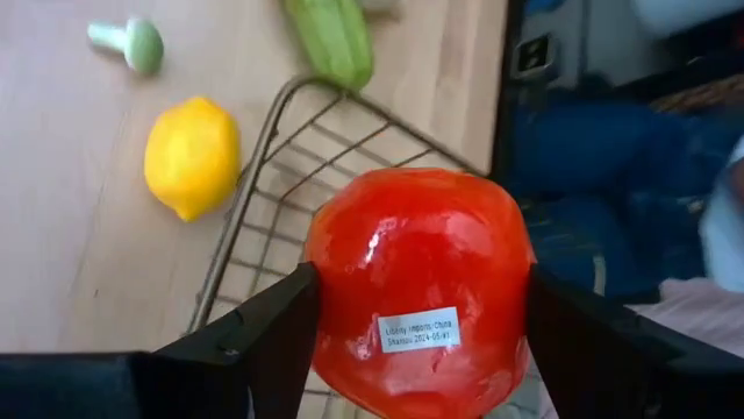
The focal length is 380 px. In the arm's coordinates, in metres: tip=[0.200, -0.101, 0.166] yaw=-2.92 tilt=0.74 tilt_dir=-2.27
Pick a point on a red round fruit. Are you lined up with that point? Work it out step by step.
Red round fruit: pixel (417, 285)
Going straight down, the gripper lands at: (410, 279)
Error right in the picture ≈ -0.006 m
Error up in the picture ≈ -0.001 m
Picture right, in the arm's axes = (cos(yaw), sin(yaw)) = (cos(-2.92), sin(-2.92)) = (-0.976, -0.220)
Picture up, in the arm's axes = (-sin(yaw), cos(yaw)) = (0.220, -0.976)
Move = error right · picture right + error up · picture up = -0.006 · (-0.976, -0.220) + (-0.001) · (0.220, -0.976) = (0.006, 0.002) m
Goal = tip + move = (0.200, -0.101) + (0.006, 0.002) = (0.206, -0.099) m
Length of the move = √(0.006² + 0.002²) = 0.006 m
Lined up (within 0.02 m)? 0.006 < 0.02, so yes
